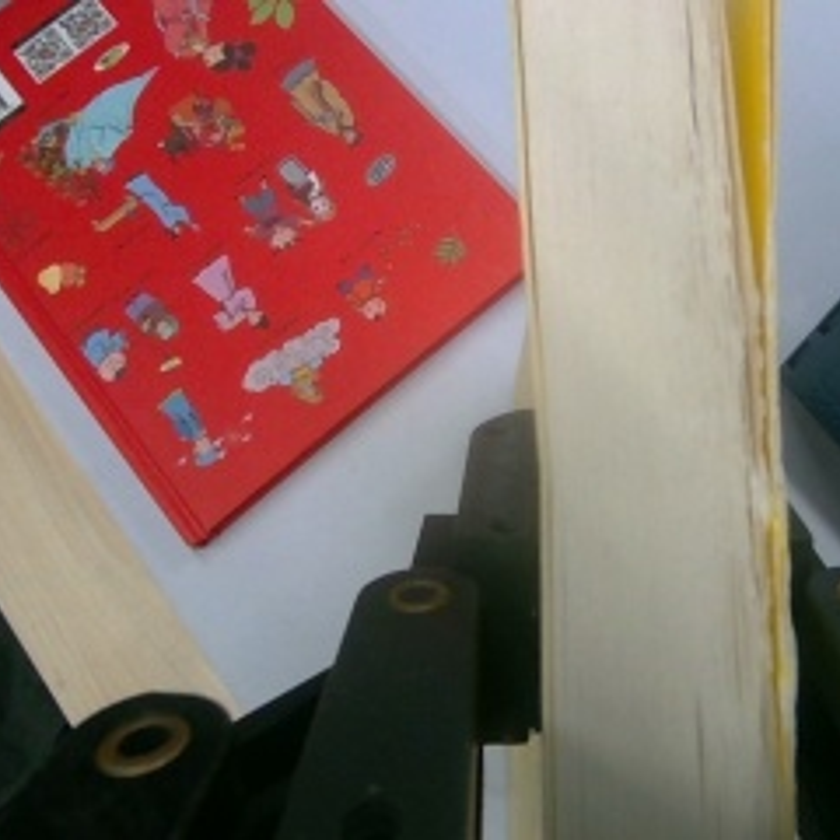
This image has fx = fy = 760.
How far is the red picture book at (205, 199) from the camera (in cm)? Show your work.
Actual span ≈ 17.3 cm
Edges: (33, 327), (385, 67)
Span in the image = √((385 - 33)² + (327 - 67)²) = 438 px
Distance = focal length × actual span / span in the image = 760 × 17.3 / 438 = 30.0 cm
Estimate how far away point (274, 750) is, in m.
0.066
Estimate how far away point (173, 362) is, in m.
0.287
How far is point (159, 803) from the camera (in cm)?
5.2
